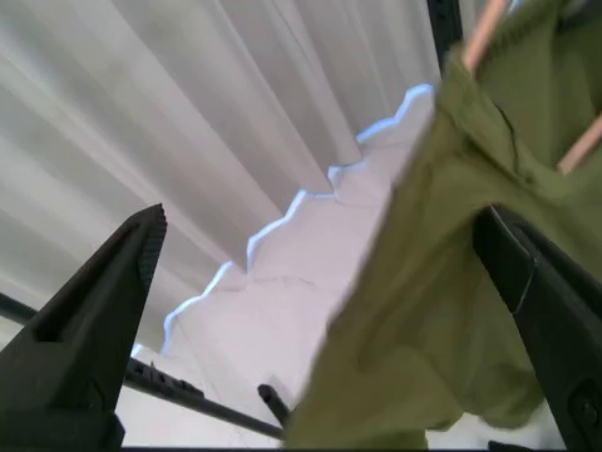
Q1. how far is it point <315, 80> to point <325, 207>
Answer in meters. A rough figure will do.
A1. 0.4 m

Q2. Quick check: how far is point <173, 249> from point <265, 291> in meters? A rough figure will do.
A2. 0.3 m

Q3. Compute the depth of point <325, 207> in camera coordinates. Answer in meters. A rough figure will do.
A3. 1.5 m

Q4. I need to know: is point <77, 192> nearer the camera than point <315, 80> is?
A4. yes

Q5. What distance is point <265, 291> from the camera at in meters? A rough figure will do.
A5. 1.4 m

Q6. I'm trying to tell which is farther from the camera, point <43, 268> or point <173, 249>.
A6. point <173, 249>

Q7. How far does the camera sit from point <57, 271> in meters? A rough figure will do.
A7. 1.1 m

